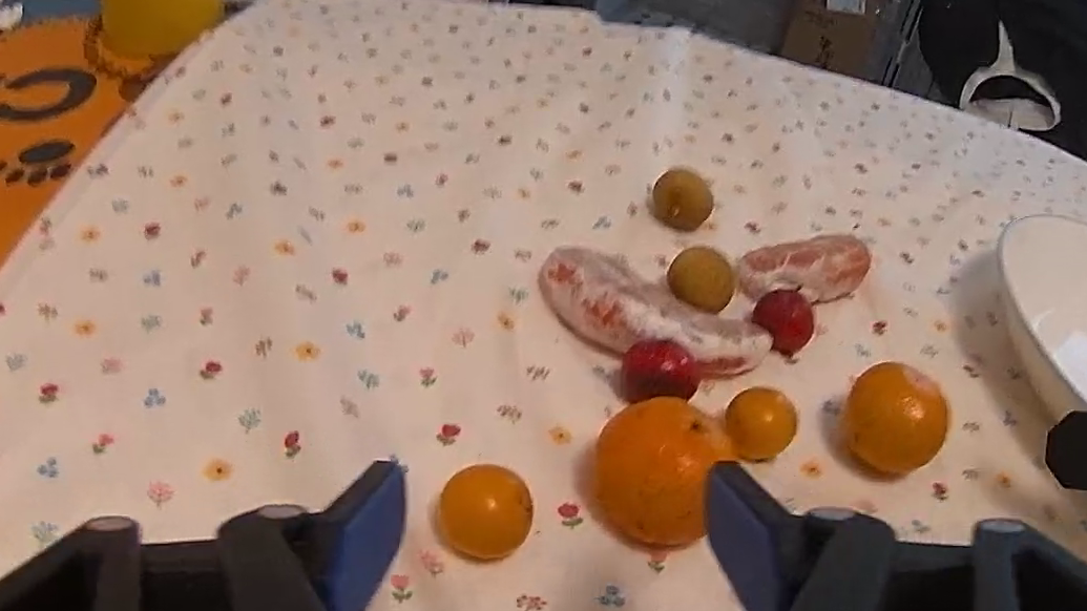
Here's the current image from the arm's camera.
To end up at the small smooth orange fruit located at (482,502), should the red fruit located at (779,313) be nudged left or right?
left
Is the width of the small smooth orange fruit located at (482,502) shorter than 4 cm?
yep
The small smooth orange fruit located at (482,502) is where the red fruit located at (779,313) needs to go. Does it have to move closer to the camera or farther from the camera?
closer
Please state whether the red fruit located at (779,313) is down or up from the small smooth orange fruit located at (482,502) in the image frame.
up
